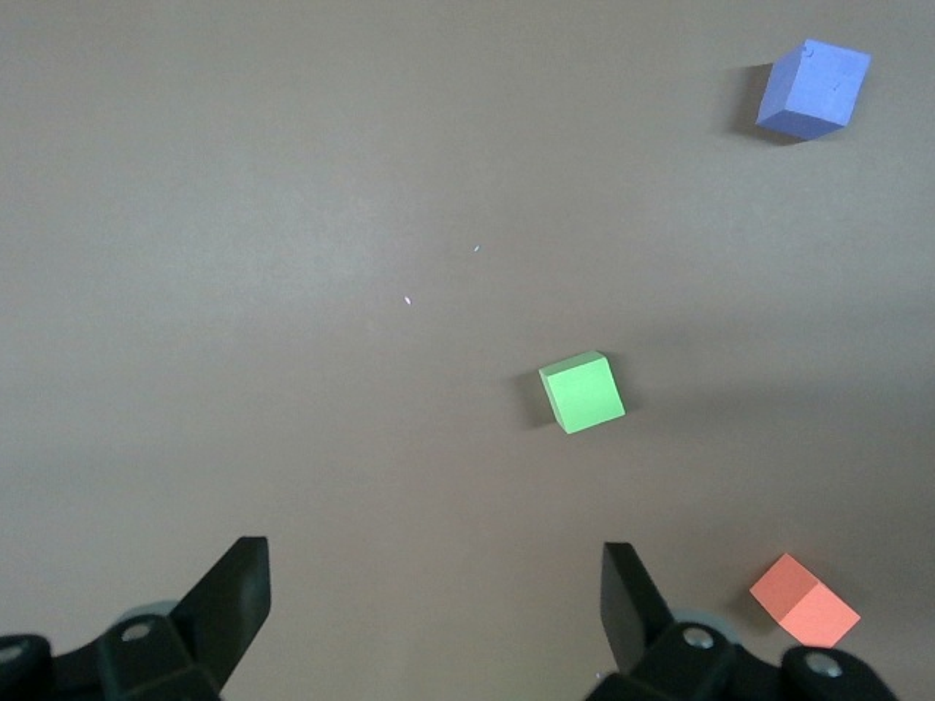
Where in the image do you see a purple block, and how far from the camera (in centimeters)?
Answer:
(813, 89), 50.0 centimetres
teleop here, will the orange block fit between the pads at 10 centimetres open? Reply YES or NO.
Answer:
YES
